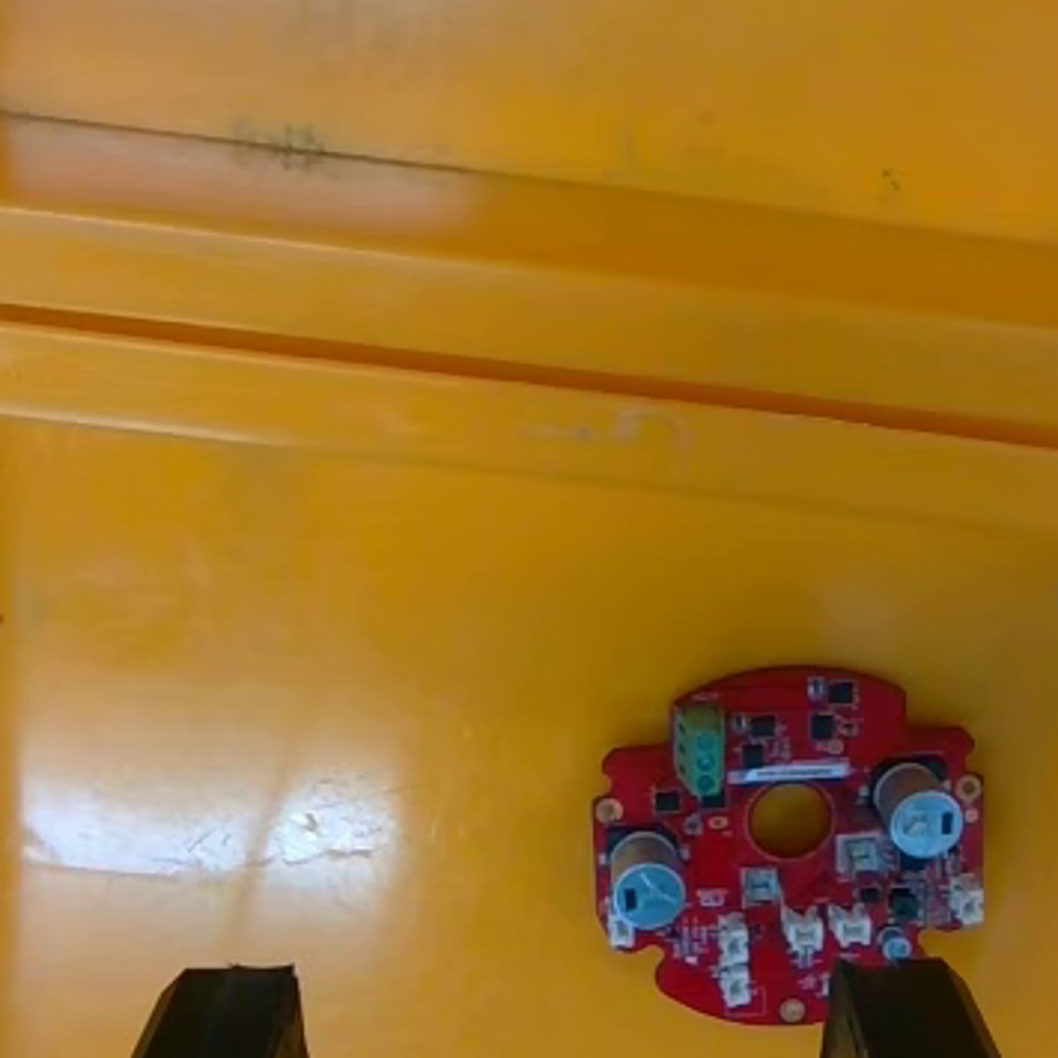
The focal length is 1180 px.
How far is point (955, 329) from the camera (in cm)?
17.6
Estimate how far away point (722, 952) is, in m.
0.28
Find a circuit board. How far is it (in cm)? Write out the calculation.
Pixel: (791, 835)
Edge pixels: (594, 844), (982, 844)
Size in pixels = 982 − 594 = 388 px
Real size ≈ 9.2 cm
Distance = focal length × real size ÷ size in pixels = 1180 × 9.2 ÷ 388 = 28.0 cm
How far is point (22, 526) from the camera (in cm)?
25.1
